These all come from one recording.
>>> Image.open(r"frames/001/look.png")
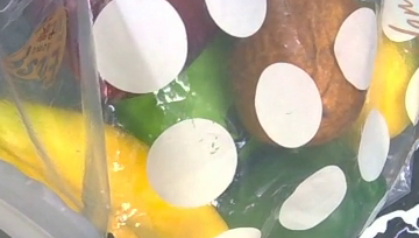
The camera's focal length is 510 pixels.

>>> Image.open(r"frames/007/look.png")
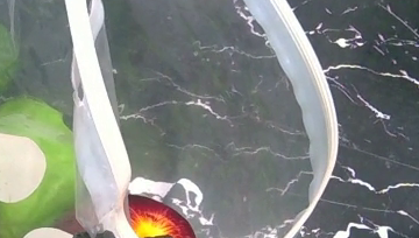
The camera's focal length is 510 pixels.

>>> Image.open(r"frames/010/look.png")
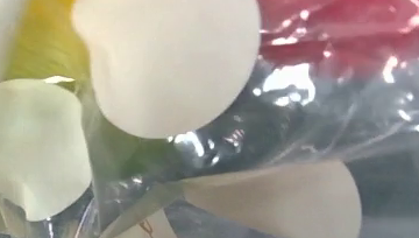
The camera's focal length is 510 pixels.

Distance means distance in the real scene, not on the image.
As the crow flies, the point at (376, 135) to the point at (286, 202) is three centimetres.
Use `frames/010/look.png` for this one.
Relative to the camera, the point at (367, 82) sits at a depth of fifteen centimetres.
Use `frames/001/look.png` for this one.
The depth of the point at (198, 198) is sixteen centimetres.
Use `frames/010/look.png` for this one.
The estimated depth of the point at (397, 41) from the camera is fifteen centimetres.
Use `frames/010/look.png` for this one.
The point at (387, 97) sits sixteen centimetres from the camera.
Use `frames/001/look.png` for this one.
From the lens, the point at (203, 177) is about sixteen centimetres away.
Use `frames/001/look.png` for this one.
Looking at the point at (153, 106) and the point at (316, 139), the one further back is the point at (316, 139).
